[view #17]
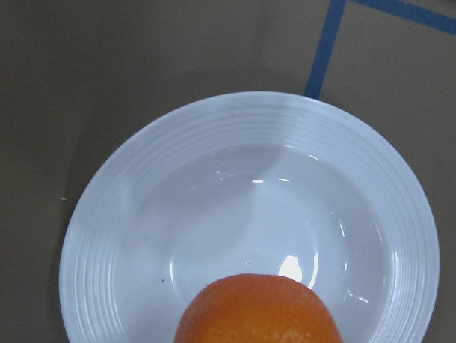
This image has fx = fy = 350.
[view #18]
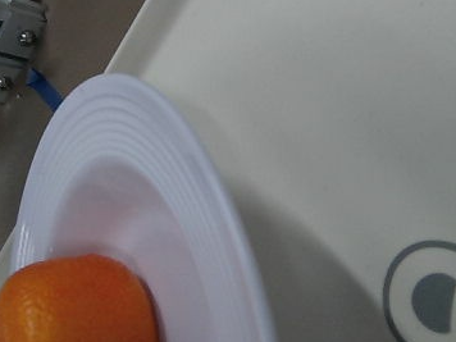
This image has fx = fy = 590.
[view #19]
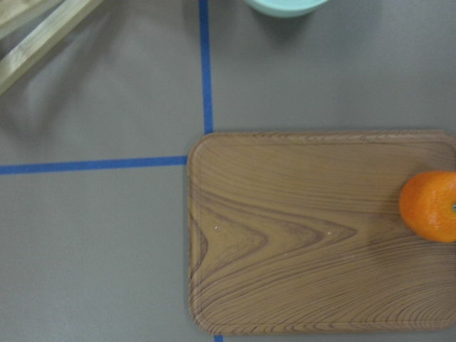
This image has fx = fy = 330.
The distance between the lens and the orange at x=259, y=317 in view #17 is 13.9 centimeters.
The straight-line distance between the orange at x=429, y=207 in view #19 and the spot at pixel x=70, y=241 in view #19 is 37.0 centimeters.
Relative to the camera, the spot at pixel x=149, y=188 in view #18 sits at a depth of 20.0 centimeters.
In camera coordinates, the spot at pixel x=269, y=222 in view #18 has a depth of 22.1 centimeters.
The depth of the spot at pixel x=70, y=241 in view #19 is 36.7 centimeters.
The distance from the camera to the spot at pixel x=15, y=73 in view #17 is 20.9 centimeters.
